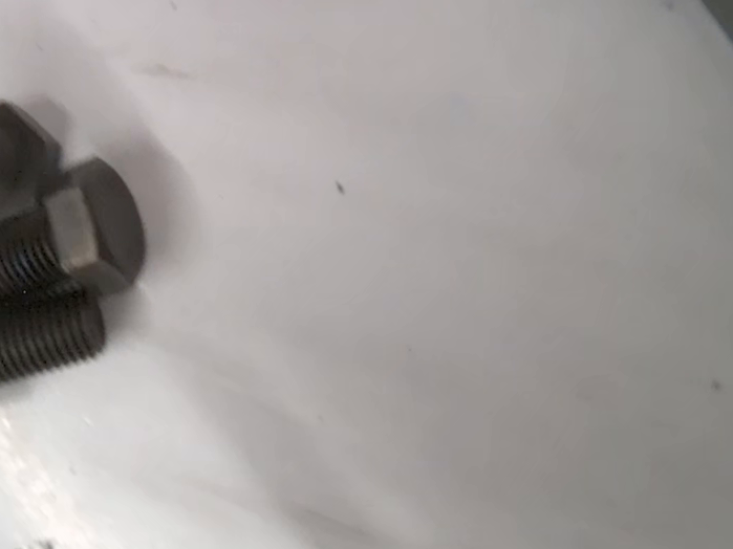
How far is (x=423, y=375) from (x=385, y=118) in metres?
0.049

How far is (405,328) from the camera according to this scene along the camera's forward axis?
150mm

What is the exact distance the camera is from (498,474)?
0.151m

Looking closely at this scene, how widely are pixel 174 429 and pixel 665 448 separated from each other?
0.094 m

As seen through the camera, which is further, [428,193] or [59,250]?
[428,193]

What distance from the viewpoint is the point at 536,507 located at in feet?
0.497

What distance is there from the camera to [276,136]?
14.9 cm

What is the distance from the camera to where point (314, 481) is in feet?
0.490

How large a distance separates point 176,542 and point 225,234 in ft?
0.210

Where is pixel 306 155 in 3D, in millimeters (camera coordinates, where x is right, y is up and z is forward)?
(-13, 23, 149)

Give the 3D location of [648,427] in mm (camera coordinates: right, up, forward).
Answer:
(50, -27, 152)

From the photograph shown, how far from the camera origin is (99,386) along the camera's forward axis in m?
0.147

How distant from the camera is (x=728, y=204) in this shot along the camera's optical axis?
0.153 metres

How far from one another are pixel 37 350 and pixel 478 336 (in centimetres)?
8.9

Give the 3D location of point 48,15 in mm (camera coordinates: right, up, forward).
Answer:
(-70, 54, 146)

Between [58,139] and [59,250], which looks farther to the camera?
[58,139]

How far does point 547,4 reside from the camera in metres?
0.152

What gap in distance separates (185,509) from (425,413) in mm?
54

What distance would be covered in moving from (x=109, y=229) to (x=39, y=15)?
0.177 feet

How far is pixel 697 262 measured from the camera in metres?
0.153
